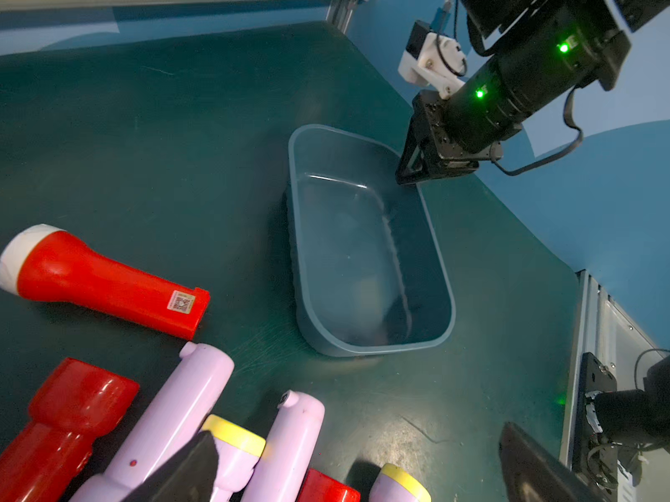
### Measure the straight-line distance from the spot at pixel (421, 441) to the spot at pixel (504, 188). (Unit: centimetres) Reply in plain English.
Straight-line distance, the spot at pixel (421, 441) to the spot at pixel (504, 188): 49.5 cm.

### Less than 33 cm between the lens and the spot at pixel (500, 123)? True or false?
true

### Depth of the spot at pixel (585, 172) minus depth of the spot at pixel (421, 441)? (Unit: centimetres) Reply in plain English.
The spot at pixel (585, 172) is more remote from the camera than the spot at pixel (421, 441) by 20.3 cm.

### Who is nearer to the camera, the spot at pixel (111, 359) or the spot at pixel (504, 188)? Reply in plain English.
The nearer to the camera, of the spot at pixel (111, 359) and the spot at pixel (504, 188), is the spot at pixel (111, 359).

### please estimate depth for the spot at pixel (288, 402)
(Unit: centimetres) Reply in plain English.
The spot at pixel (288, 402) lies at roughly 21.6 cm from the camera.

